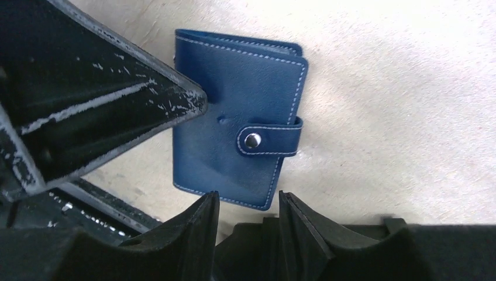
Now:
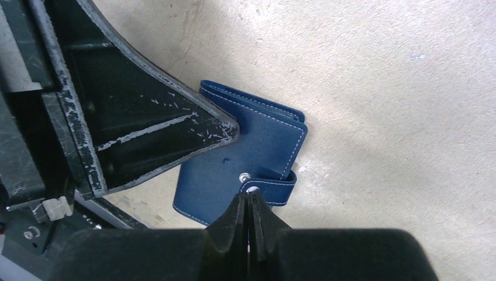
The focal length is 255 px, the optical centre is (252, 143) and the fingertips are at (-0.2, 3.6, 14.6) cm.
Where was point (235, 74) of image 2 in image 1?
[222, 19]
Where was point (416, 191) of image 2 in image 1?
[417, 149]
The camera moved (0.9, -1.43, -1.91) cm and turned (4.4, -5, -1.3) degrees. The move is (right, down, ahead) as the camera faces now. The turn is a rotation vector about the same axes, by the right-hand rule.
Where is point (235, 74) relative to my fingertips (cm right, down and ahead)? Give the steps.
Same point in image 1: (222, 19)
Lens distortion: small
Corrected for the turn = (222, 19) rotated by (-4.4, 5, 1.3) degrees = (248, 43)
Disparity in y = 43 - 74 = -31 px
Pixels from centre = 43 - 143 = -100 px
Depth = (focal length × move down - pixels from centre × move ahead) / disparity = (255 × (-1.43) - (-100) × (-1.91)) / (-31) = (-364.65 - 191) / (-31) = -555.65 / (-31) = 17.9 cm
Right of the camera = (x - centre x) × depth / focal length = (235 - 252) × 17.9 / 255 = -1.2 cm
Down from the camera = (y - centre y) × depth / focal length = (74 - 143) × 17.9 / 255 = -4.8 cm
Offset = (right, down, depth) - fingertips = (-1.2, -4.8, 17.9) - (-0.2, 3.6, 14.6) = (-1.0, -8.4, 3.3) cm
Would the fingertips close on that exact spot? no
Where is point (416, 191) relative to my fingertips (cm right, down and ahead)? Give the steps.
Same point in image 1: (417, 149)
Lens distortion: small
Corrected for the turn = (417, 149) rotated by (-4.4, 5, 1.3) degrees = (451, 174)
Disparity in x = 451 - 416 = 35 px
Pixels from centre = 451 - 252 = 199 px
Depth = (focal length × move right - pixels from centre × move ahead) / disparity = (255 × 0.9 - 199 × (-1.91)) / 35 = (229.5 - (-380.09)) / 35 = 609.59 / 35 = 17.4 cm
Right of the camera ≈ 11.4 cm
Down from the camera ≈ 3.3 cm
Offset = (right, down, depth) - fingertips = (11.4, 3.3, 17.4) - (-0.2, 3.6, 14.6) = (11.6, -0.3, 2.8) cm
Would the fingertips close on that exact spot? no
